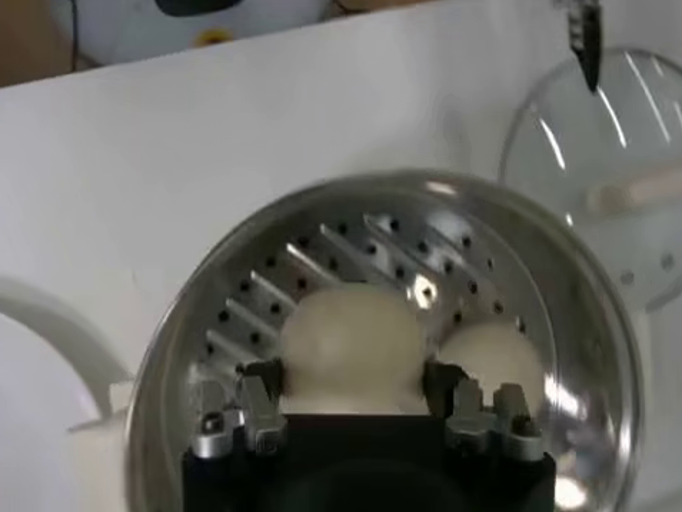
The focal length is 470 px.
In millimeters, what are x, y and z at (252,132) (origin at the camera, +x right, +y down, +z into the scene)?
(-83, -115, 436)

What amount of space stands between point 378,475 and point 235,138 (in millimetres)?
365

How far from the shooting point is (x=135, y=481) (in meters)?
0.235

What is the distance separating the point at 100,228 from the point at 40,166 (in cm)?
7.1

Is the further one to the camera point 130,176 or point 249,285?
point 130,176

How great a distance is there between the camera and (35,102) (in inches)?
15.50

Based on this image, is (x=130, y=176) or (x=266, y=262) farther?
(x=130, y=176)

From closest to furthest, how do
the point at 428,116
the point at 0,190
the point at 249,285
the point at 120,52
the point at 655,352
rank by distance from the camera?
the point at 249,285 → the point at 0,190 → the point at 428,116 → the point at 655,352 → the point at 120,52

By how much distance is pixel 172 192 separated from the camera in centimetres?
42.2

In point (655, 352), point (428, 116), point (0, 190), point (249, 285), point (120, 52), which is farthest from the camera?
point (120, 52)

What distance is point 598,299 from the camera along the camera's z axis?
0.291m

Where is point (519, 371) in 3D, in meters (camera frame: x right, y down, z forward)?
(0.118, 0.076, 0.312)

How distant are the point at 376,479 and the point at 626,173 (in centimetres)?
51.8

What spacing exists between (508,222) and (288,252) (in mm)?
145

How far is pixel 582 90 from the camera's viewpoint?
0.503 m

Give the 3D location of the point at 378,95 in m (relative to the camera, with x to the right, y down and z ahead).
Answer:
(0.036, -0.158, 0.461)

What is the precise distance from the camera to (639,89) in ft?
1.693

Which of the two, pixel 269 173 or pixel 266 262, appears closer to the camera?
pixel 266 262

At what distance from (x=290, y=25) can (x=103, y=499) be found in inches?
36.12

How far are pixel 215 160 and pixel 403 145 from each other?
0.603ft

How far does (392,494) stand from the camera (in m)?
0.124

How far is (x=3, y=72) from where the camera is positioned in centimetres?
96.5

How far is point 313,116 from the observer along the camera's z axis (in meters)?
0.448
